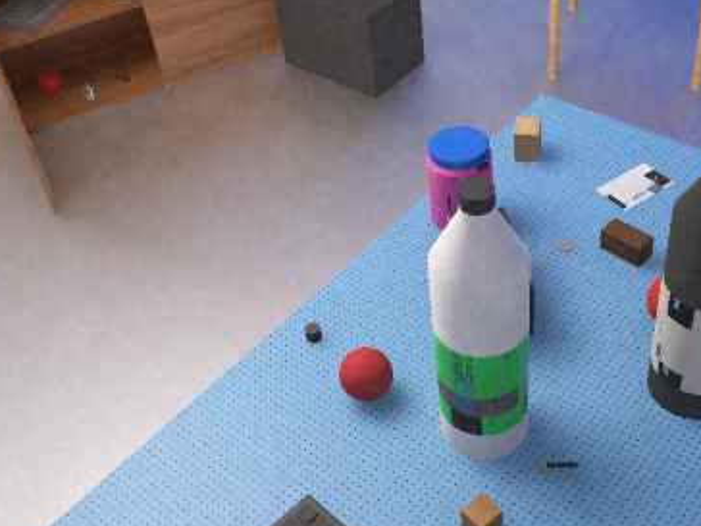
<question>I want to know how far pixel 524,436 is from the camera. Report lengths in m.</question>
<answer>0.954 meters</answer>
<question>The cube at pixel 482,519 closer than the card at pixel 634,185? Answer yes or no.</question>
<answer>Yes</answer>
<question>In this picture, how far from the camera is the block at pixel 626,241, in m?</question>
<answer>1.095 meters</answer>
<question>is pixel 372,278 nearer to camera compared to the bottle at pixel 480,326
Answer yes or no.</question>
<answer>No</answer>
